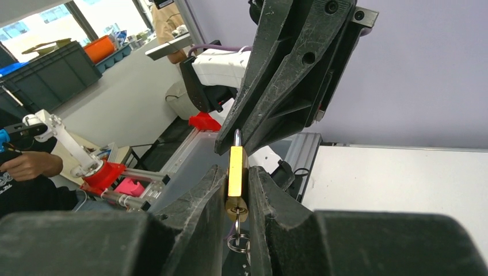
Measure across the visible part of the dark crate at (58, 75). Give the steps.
Physical span ≈ 56.9 cm
Opposite edges: (19, 99), (86, 54)
Apparent span = √((86 − 19)² + (99 − 54)²) = 81 px
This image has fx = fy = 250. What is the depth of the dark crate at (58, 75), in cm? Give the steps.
Distance from the camera = focal length × physical span ÷ apparent span = 250 × 56.9 ÷ 81 = 175.6 cm
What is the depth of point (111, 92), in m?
2.226
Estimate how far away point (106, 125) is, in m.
2.188
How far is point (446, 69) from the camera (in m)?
0.558
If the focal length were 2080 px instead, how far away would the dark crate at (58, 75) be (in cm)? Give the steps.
Distance from the camera = focal length × physical span ÷ apparent span = 2080 × 56.9 ÷ 81 = 1461.1 cm
